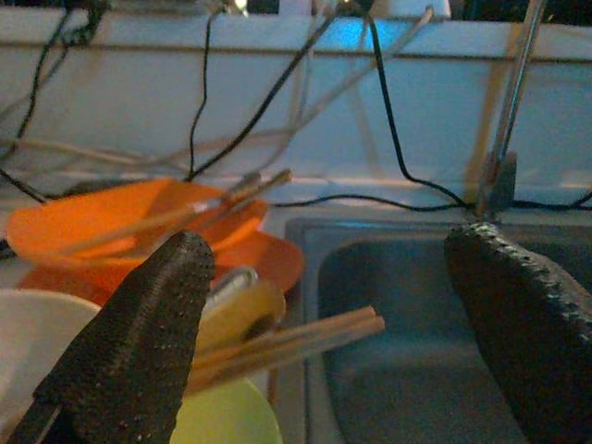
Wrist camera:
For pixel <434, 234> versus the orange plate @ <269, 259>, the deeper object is pixel <434, 234>.
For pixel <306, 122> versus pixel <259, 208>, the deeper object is pixel <306, 122>.
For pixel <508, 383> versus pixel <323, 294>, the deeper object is pixel <323, 294>.
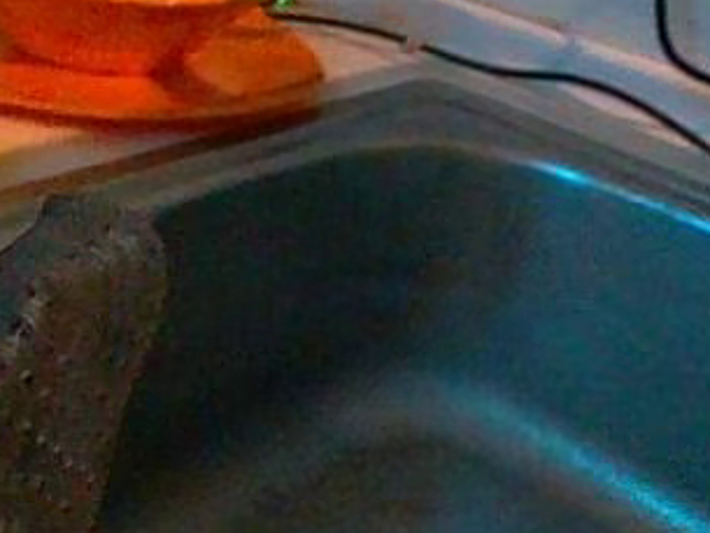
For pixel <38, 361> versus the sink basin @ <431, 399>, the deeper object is the sink basin @ <431, 399>.
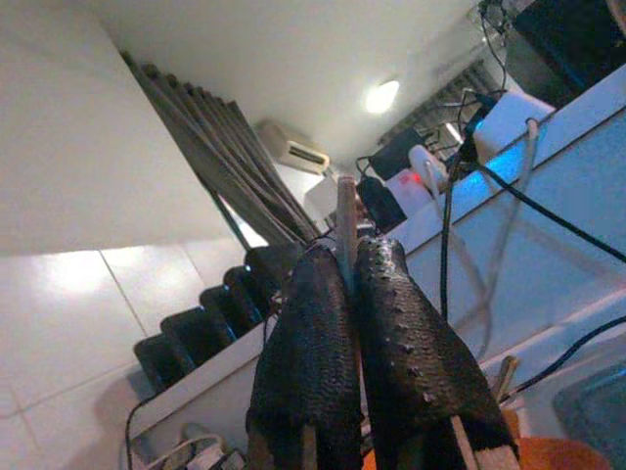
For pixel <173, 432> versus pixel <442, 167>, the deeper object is pixel <173, 432>.
